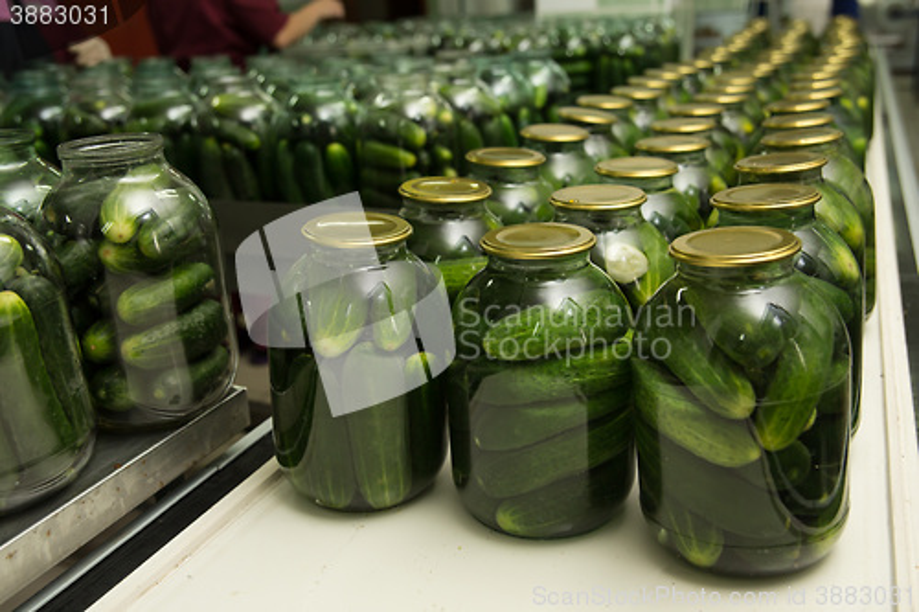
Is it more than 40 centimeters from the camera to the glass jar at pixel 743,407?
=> yes
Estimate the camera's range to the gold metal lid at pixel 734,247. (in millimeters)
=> 927 millimeters
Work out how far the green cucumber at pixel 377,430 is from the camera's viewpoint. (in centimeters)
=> 101.4 centimeters
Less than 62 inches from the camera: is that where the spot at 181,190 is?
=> yes
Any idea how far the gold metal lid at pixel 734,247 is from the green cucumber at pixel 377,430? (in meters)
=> 0.300 meters
